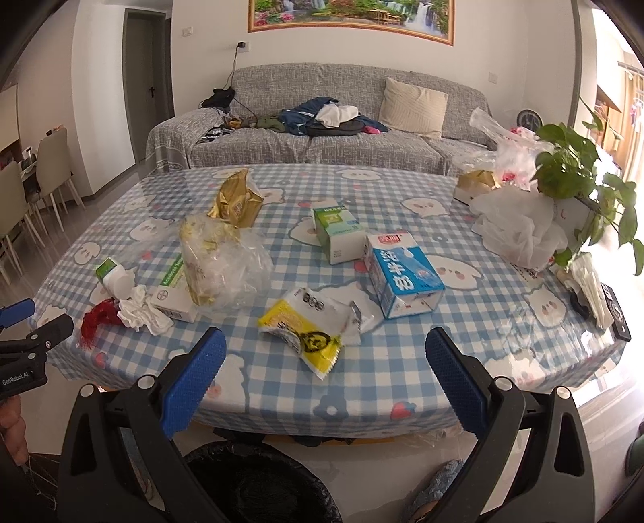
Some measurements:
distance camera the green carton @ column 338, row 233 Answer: 307 mm, roughly.
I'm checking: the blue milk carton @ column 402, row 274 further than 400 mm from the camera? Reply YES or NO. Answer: NO
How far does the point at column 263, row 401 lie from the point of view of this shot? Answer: About 191 mm.
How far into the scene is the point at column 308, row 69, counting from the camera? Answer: Close to 1314 mm.
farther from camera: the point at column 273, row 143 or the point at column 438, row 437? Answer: Probably the point at column 273, row 143.
